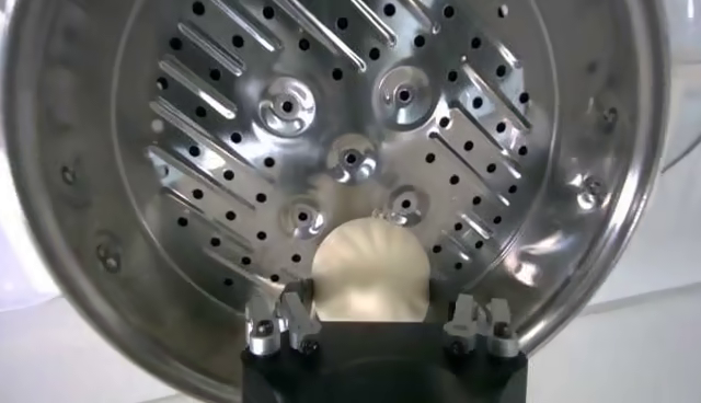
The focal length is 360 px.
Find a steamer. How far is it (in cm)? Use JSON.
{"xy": [526, 165], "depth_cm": 24.9}
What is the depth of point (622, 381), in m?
0.43
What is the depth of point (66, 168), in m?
0.17
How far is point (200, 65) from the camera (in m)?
0.20
